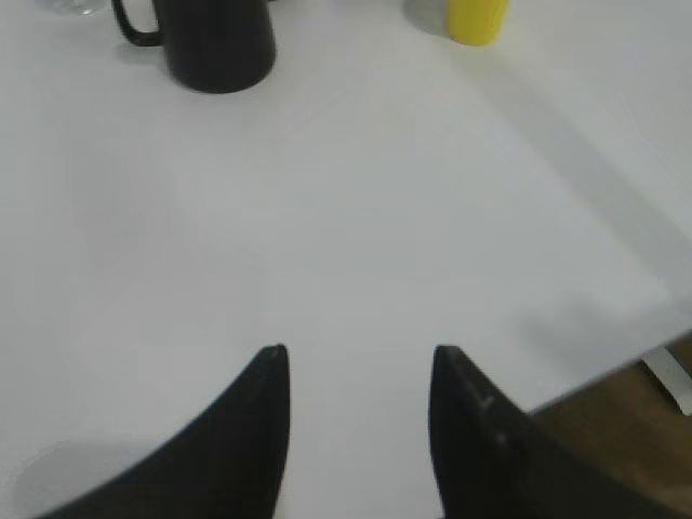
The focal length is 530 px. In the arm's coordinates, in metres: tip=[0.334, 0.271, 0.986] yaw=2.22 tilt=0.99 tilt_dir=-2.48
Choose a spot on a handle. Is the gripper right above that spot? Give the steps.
Handle: at (137, 38)
Spot straight below the gripper: (359, 516)
Gap right in the image ≈ -0.174 m
Gap up in the image ≈ 0.336 m
Image right, in the arm's axes = (cos(yaw), sin(yaw)) = (cos(2.22), sin(2.22)) = (-0.605, 0.797)
Image up, in the arm's axes = (-sin(yaw), cos(yaw)) = (-0.797, -0.605)
Move = gap right · image right + gap up · image up = -0.174 · (-0.605, 0.797) + 0.336 · (-0.797, -0.605) = (-0.163, -0.342) m
New position = tip + move = (0.334, 0.271) + (-0.163, -0.342) = (0.171, -0.071) m
Length of the move = √((-0.163)² + (-0.342)²) = 0.379 m
Lined up (within 0.02 m)? 0.379 ≥ 0.02, so no
